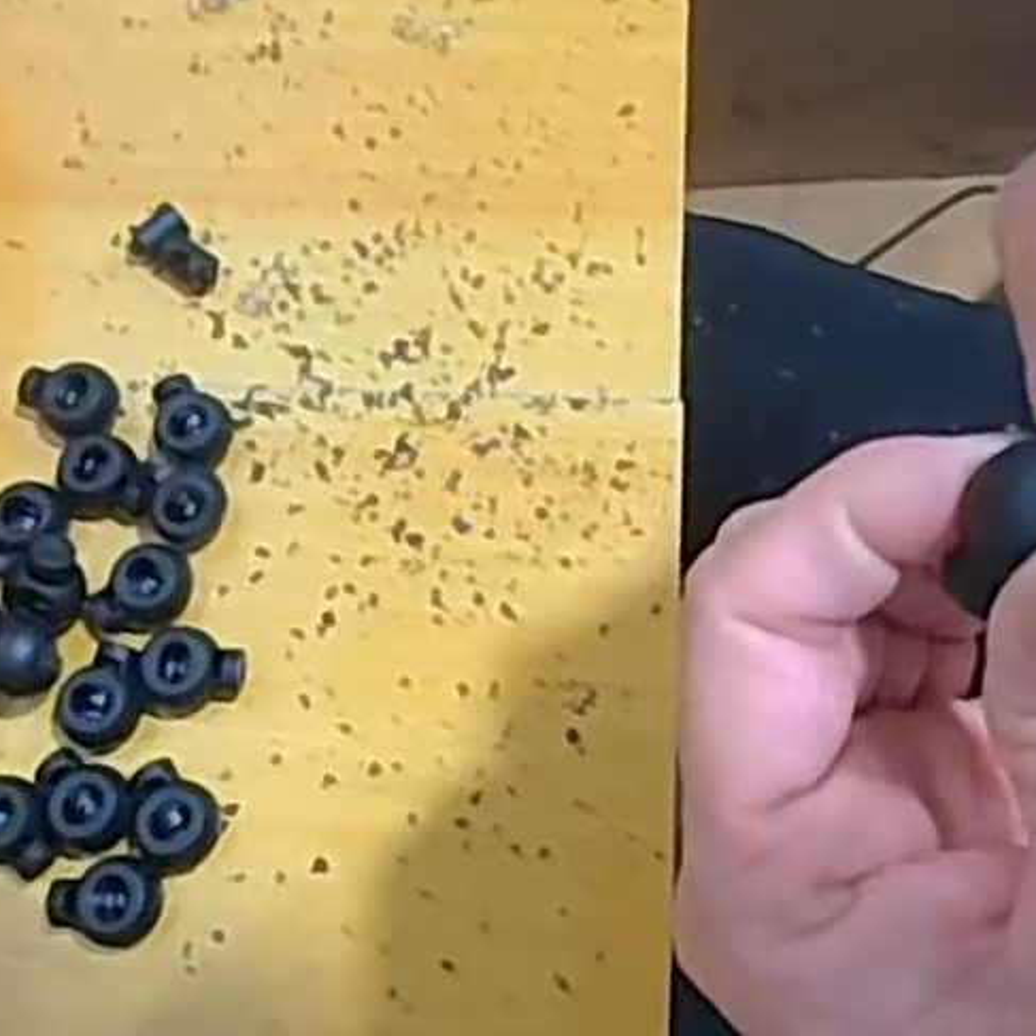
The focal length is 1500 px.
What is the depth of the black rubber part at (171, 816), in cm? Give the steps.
Opposite edges: (168, 762), (169, 873)
Physical size ≈ 2.3 cm
Size in pixels = √((169 - 168)² + (873 - 762)²) = 111 px
Depth = focal length × physical size / size in pixels = 1500 × 2.3 / 111 = 31.1 cm
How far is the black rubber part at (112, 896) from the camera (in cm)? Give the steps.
Opposite edges: (46, 902), (163, 902)
Physical size ≈ 2.4 cm
Size in pixels = 163 - 46 = 117 px
Depth = focal length × physical size / size in pixels = 1500 × 2.4 / 117 = 30.8 cm
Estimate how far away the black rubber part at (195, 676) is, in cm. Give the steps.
Opposite edges: (131, 673), (245, 673)
Physical size ≈ 2.5 cm
Size in pixels = 245 - 131 = 114 px
Depth = focal length × physical size / size in pixels = 1500 × 2.5 / 114 = 32.9 cm
